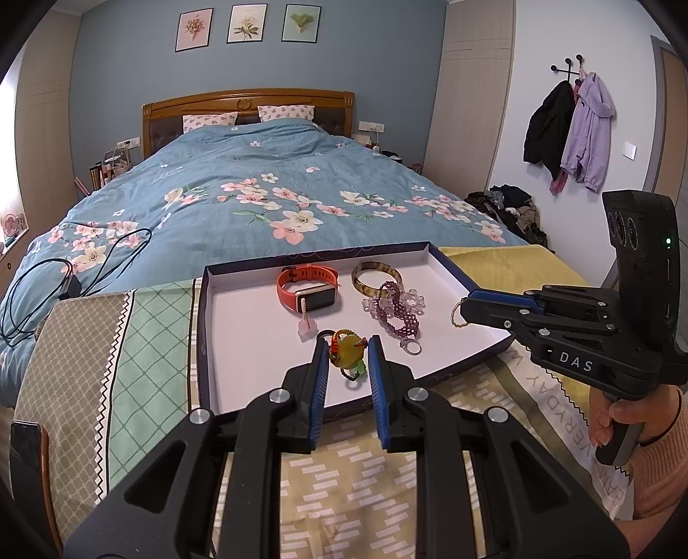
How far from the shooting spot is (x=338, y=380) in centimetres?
20.9

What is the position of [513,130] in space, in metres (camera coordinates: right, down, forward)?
(1.224, -1.073, 1.438)

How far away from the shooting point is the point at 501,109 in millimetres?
1459

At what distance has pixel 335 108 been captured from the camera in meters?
1.885

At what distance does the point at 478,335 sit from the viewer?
0.267 meters

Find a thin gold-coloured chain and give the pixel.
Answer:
[457,313]

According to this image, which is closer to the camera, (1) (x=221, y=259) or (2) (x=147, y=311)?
(2) (x=147, y=311)

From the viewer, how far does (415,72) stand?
1.912 m

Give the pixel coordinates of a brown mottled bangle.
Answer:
(375, 277)

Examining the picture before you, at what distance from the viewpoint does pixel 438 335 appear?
10.35 inches

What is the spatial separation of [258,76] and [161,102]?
2.767ft

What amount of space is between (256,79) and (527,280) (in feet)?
7.497

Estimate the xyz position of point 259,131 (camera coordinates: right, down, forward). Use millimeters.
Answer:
(-611, -1018, 1580)

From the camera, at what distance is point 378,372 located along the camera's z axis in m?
0.094

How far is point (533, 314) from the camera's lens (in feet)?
0.441

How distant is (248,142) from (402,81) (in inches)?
62.80

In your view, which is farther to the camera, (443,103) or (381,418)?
(443,103)

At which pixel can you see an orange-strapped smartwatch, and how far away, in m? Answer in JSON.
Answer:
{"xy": [306, 289], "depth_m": 0.258}

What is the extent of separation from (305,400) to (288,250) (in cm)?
43.3
